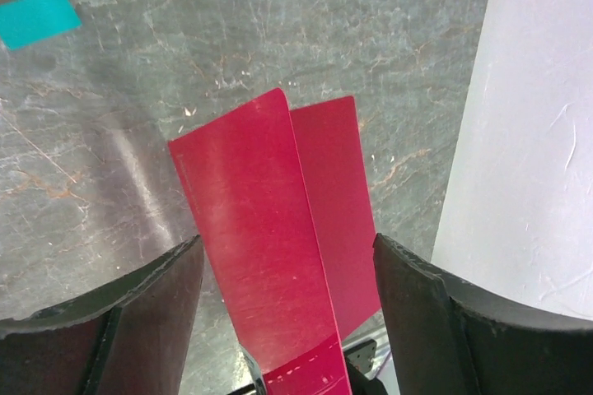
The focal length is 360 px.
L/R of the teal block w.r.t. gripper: Left
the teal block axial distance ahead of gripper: 6.5 inches
